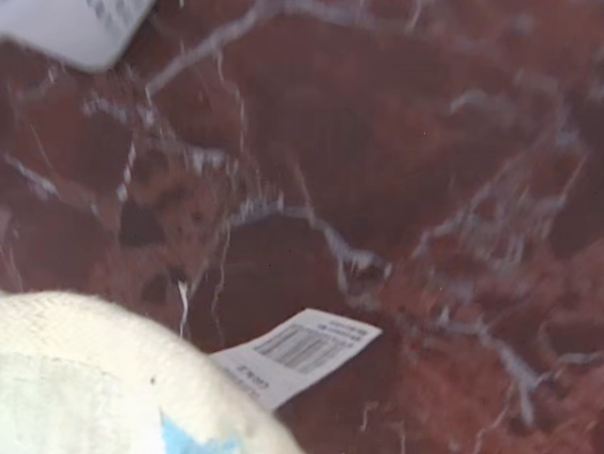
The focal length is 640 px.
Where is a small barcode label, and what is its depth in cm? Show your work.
Pixel: (300, 352)
Endpoints: (284, 321), (314, 383)
Span in the image = sqrt((314 - 284)^2 + (383 - 321)^2) = 69 px
True span: about 2.9 cm
Depth = focal length * true span / span in the image = 640 * 2.9 / 69 = 26.9 cm
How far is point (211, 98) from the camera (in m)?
0.336
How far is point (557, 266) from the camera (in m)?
0.264
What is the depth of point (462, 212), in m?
0.282
